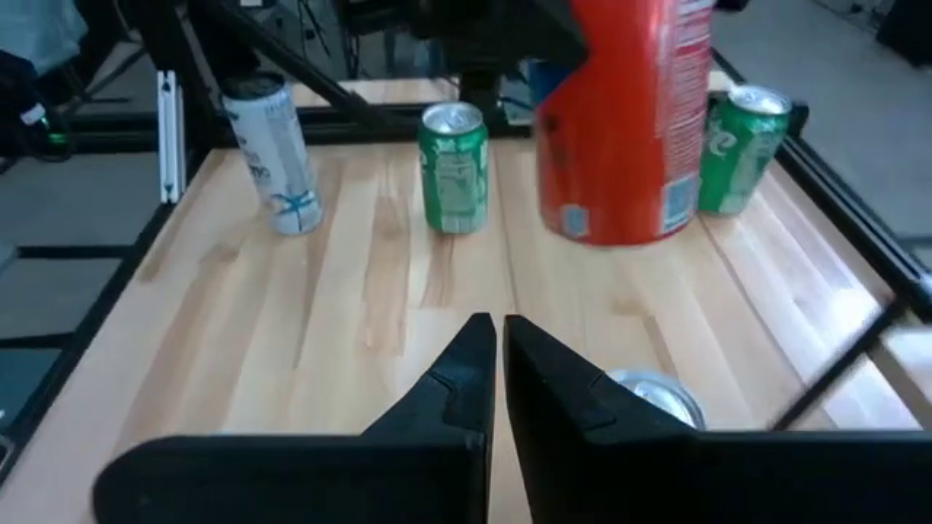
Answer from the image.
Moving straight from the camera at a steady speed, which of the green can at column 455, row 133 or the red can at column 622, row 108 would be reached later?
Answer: the green can
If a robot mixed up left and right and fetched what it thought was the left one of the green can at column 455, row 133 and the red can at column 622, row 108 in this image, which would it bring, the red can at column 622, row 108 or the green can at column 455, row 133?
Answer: the red can
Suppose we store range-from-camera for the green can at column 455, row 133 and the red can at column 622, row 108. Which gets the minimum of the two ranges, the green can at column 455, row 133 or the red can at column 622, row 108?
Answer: the red can
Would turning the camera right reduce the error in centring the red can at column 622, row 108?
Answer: yes
